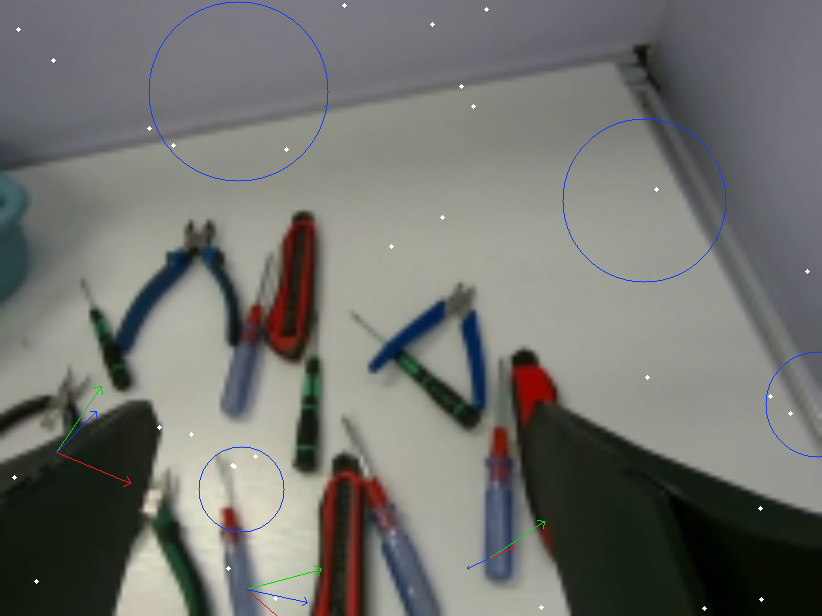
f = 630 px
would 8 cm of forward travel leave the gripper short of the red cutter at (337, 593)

no

